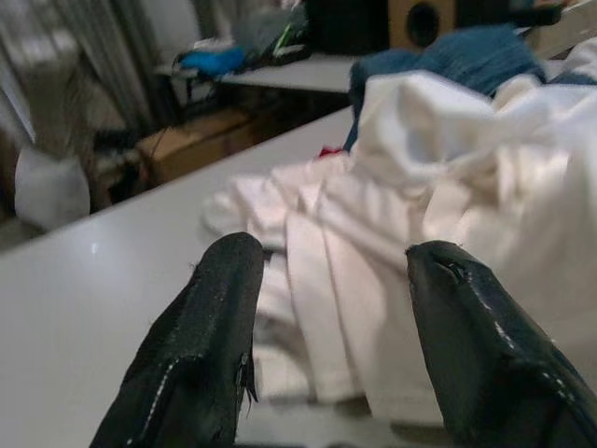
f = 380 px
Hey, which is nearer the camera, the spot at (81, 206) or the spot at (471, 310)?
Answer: the spot at (471, 310)
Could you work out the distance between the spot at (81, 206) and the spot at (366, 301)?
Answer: 105.2 centimetres
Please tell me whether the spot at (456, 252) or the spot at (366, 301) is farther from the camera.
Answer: the spot at (366, 301)
